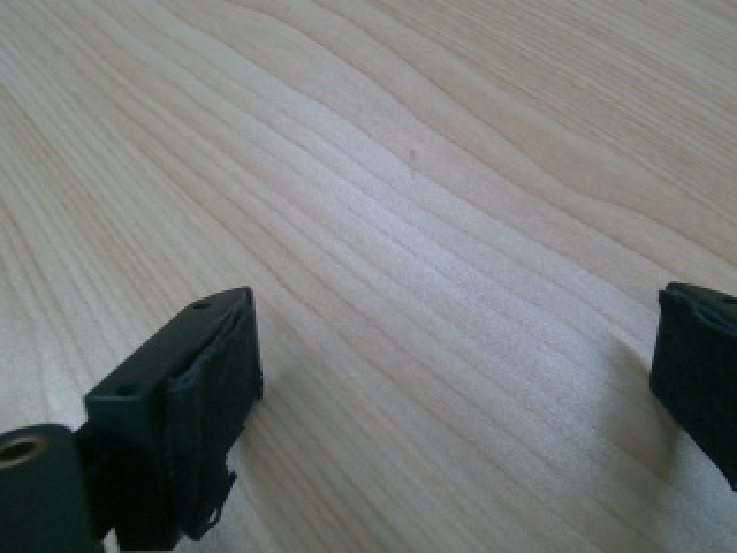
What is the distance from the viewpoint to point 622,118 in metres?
0.134

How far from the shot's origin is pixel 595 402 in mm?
97

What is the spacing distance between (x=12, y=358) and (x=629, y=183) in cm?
14.8

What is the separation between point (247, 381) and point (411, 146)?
0.078m

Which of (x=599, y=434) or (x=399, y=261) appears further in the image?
(x=399, y=261)

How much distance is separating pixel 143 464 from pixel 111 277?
7.3cm

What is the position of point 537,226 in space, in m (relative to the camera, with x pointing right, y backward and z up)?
(0.041, -0.118, 0.012)

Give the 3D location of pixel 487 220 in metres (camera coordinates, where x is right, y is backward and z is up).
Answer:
(0.029, -0.120, 0.014)

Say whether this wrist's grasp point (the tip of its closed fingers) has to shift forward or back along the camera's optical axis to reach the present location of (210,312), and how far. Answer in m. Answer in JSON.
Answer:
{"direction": "back", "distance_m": 0.035}

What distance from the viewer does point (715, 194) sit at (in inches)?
4.69

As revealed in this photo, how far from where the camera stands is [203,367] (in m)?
0.064

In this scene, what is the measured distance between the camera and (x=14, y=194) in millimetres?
134

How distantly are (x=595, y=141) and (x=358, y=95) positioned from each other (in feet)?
0.221

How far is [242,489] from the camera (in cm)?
9.5

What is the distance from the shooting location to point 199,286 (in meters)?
0.117

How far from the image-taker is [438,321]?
0.357ft

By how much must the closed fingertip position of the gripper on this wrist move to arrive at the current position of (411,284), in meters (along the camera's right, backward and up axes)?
(-0.009, -0.002, 0.005)

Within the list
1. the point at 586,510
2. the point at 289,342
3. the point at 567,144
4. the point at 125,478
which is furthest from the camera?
the point at 567,144

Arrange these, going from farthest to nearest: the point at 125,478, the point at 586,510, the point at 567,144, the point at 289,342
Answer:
the point at 567,144
the point at 289,342
the point at 586,510
the point at 125,478

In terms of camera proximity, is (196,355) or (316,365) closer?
(196,355)

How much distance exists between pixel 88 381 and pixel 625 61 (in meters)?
0.165

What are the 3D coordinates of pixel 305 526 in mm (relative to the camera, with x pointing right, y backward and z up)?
(-11, -91, -45)

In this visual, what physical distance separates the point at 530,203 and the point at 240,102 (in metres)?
0.086

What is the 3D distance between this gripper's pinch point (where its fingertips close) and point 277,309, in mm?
38

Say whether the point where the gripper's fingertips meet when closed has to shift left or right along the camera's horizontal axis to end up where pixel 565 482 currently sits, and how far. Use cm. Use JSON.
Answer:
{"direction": "right", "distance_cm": 1.8}

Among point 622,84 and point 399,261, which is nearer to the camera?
point 399,261

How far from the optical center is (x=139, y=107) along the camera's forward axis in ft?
0.484
